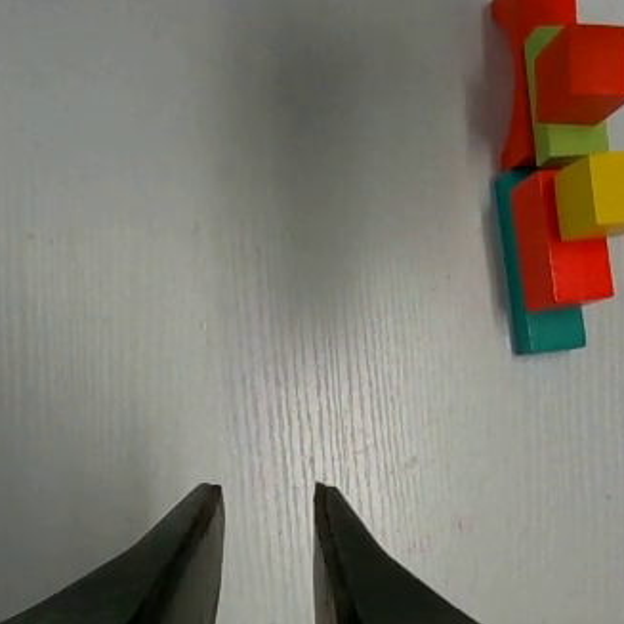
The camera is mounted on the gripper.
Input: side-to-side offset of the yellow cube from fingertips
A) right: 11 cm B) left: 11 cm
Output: A
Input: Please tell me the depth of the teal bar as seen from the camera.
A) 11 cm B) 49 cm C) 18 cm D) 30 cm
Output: D
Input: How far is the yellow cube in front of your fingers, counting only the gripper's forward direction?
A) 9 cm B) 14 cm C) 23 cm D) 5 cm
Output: B
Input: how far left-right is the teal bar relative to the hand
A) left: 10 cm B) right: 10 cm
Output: B
